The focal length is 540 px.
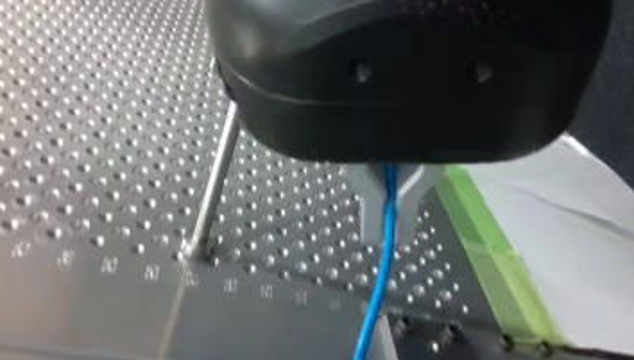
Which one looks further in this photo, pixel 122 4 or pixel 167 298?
pixel 122 4

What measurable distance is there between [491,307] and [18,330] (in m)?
0.270

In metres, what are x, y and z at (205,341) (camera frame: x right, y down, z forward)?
(-0.052, 0.076, 0.256)

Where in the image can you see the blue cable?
(384, 267)

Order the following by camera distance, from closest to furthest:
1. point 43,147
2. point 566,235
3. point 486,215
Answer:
point 43,147, point 486,215, point 566,235

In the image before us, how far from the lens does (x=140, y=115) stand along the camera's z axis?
40.5cm

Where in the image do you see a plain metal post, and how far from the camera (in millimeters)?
(212,187), 283 millimeters

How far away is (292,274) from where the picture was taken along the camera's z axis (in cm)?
31.4

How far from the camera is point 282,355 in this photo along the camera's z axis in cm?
26.4

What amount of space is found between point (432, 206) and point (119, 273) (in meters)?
0.254

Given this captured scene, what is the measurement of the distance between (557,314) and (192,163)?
27.6cm

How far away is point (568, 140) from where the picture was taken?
0.813 metres

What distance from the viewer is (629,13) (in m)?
0.780

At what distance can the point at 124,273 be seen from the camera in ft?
0.902

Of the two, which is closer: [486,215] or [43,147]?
[43,147]

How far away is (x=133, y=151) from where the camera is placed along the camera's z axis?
0.361 metres

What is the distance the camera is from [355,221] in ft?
1.252

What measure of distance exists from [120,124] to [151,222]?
10.3cm

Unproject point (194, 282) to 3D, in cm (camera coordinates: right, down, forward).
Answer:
(-6.4, 5.3, 28.5)
